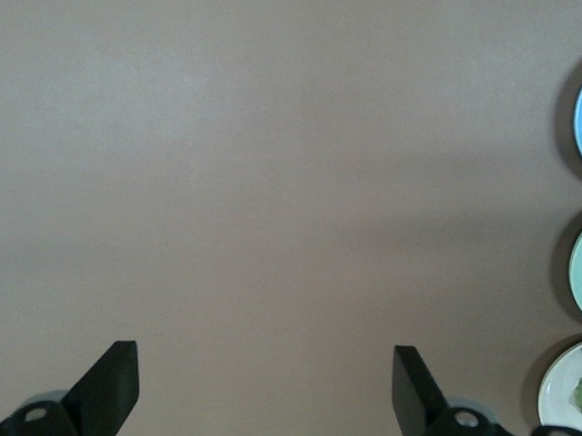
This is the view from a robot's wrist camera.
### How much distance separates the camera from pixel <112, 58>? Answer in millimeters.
The camera is 538 mm from pixel <112, 58>.

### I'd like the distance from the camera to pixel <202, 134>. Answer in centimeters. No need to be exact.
Its depth is about 56 cm.

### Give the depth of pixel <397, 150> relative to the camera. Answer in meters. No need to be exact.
Approximately 0.56 m.

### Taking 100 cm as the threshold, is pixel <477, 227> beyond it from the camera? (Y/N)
N

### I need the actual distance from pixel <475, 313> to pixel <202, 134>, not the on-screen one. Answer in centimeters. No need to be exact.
Roughly 44 cm.

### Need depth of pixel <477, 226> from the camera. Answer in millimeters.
Maybe 575 mm.

